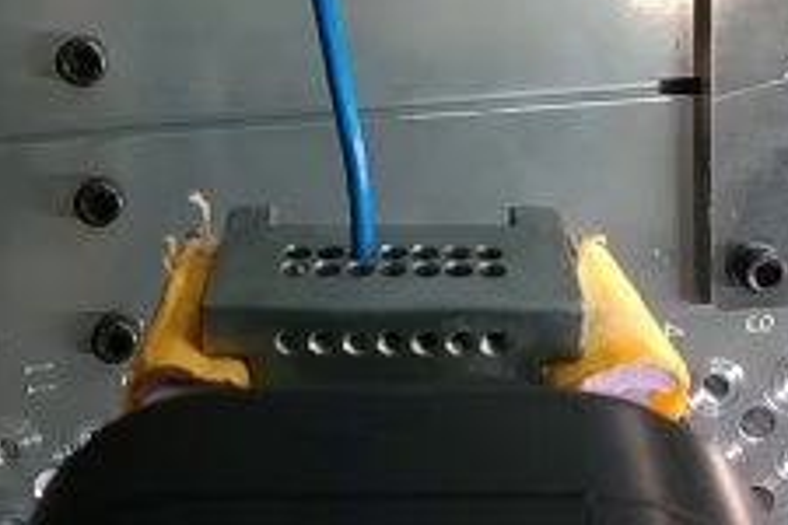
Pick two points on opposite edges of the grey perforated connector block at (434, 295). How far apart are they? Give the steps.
Physical size ≈ 4.0 cm
Edge pixels: (208, 295), (579, 295)
Size in the image = 579 − 208 = 371 px
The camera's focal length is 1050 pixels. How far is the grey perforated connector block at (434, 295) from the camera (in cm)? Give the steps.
Distance from the camera = focal length × physical size ÷ size in the image = 1050 × 4.0 ÷ 371 = 11.3 cm
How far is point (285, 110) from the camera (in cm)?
22.2
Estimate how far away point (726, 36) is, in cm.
22.1
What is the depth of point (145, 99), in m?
0.219
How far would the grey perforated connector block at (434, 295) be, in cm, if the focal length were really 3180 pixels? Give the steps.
Distance from the camera = focal length × physical size ÷ size in the image = 3180 × 4.0 ÷ 371 = 34.3 cm
